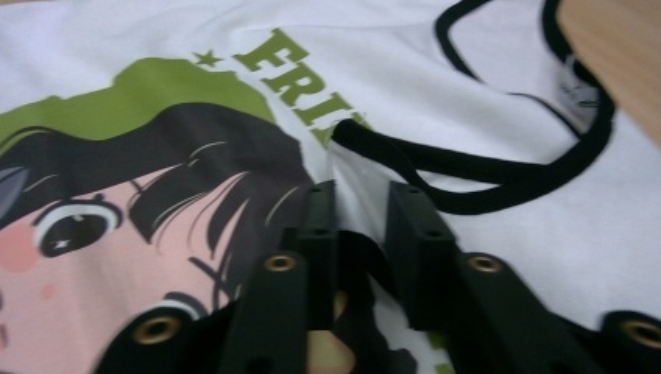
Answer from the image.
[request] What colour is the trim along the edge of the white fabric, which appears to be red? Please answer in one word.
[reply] Black
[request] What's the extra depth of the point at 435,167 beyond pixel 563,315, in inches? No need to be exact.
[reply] Roughly 1 in
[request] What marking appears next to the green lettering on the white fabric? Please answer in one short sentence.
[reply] A small green star is printed next to the lettering.
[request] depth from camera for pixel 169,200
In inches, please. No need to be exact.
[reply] Roughly 5 in
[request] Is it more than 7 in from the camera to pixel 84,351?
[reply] Nope
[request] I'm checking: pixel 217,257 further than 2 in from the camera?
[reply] Yep
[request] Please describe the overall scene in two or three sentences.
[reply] A white fabric item, apparently a garment, lies on a light brown surface. It bears a printed cartoon face with dark hair, along with some lettering. A dark gripper with brass-coloured fittings is positioned over the fabric, with part of the material between its fingers.
